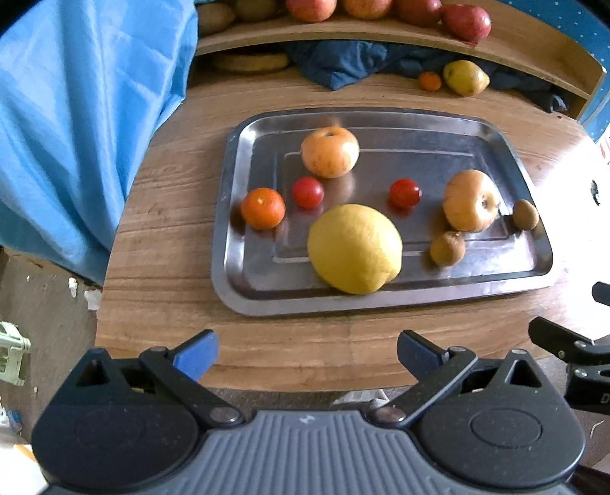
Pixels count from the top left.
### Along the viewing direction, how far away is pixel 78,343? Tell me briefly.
Roughly 91.8 centimetres.

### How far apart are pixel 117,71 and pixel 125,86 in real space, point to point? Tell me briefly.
The distance is about 2.4 centimetres.

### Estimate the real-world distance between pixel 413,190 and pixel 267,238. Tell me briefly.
Approximately 12.4 centimetres.

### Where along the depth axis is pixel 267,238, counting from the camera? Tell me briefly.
22.2 centimetres from the camera.

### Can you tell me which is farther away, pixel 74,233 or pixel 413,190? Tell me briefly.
Pixel 74,233 is further.

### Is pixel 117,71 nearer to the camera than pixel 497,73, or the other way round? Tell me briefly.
It looks like pixel 117,71 is nearer.

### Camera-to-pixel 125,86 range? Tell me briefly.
About 21.6 centimetres.

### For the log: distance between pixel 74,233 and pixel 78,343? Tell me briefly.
About 108.5 centimetres.

